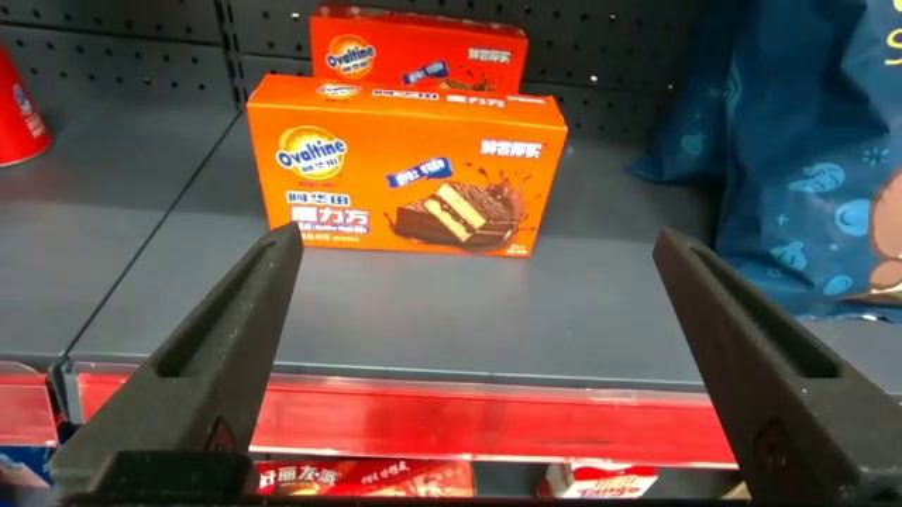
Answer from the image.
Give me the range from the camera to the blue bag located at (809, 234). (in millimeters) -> Somewhere near 270 mm.
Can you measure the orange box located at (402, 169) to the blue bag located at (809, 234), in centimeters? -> approx 24.2 cm
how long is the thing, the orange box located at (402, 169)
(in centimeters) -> I'd guess 17.2 cm.
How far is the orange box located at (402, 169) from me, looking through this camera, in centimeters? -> It's about 26.9 cm away.
